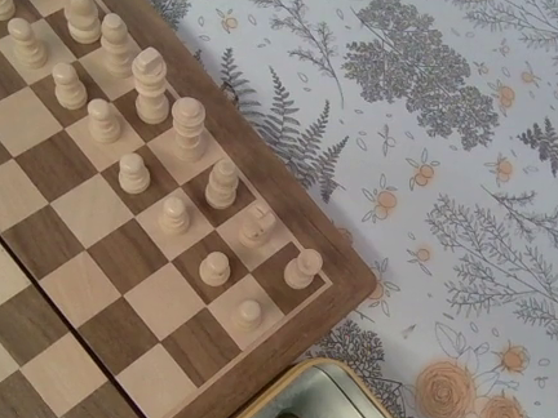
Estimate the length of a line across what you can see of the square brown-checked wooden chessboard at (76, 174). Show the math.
Real size ≈ 14.0 cm
Opposite edges: (2, 235), (201, 71)
Size in pixels = √((201 - 2)² + (235 - 71)²) = 258 px
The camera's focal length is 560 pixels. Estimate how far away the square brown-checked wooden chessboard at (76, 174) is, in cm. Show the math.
Depth = focal length · real size / size in pixels = 560 · 14.0 / 258 = 30.4 cm
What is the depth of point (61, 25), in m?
0.31
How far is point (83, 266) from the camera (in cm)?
28.3
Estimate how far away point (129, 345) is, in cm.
28.0
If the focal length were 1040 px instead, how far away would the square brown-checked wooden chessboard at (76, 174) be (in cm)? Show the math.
Depth = focal length · real size / size in pixels = 1040 · 14.0 / 258 = 56.4 cm
